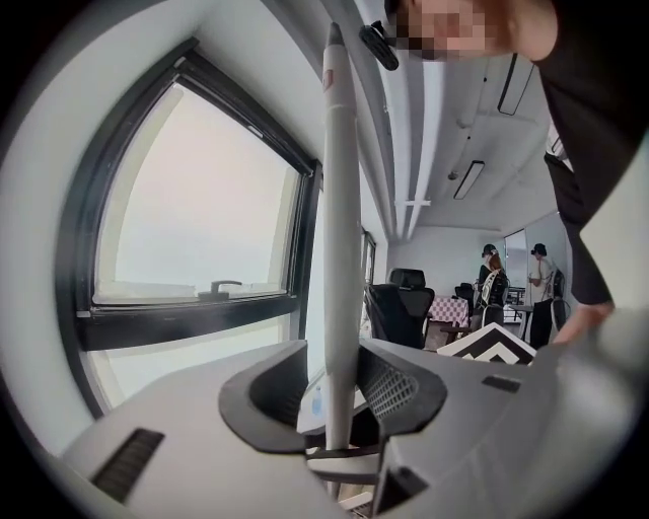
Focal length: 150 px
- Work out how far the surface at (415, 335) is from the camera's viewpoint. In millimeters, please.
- I'd say 1099mm.
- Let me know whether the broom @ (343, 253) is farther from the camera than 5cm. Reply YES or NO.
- YES
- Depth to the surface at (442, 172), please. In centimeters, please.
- 204cm from the camera.
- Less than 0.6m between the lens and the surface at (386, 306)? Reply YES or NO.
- NO
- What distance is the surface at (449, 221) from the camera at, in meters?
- Close to 3.16m.
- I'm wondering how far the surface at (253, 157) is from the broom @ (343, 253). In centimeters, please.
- Just about 75cm.
